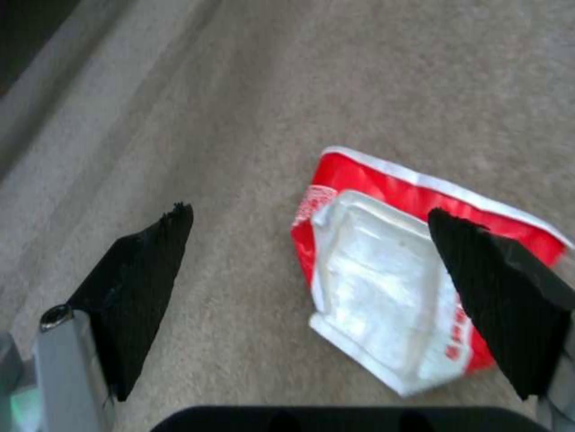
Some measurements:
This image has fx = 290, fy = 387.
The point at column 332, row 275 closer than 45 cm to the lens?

Yep

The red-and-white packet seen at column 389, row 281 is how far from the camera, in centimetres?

17.7 cm from the camera.

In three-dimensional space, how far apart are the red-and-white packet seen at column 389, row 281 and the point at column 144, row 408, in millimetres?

I'd say 200 mm.

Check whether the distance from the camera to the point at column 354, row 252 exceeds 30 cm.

Nope

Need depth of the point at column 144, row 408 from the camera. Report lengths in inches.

The point at column 144, row 408 sits about 8.9 in away.

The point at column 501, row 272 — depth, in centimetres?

Somewhere near 8.5 cm.

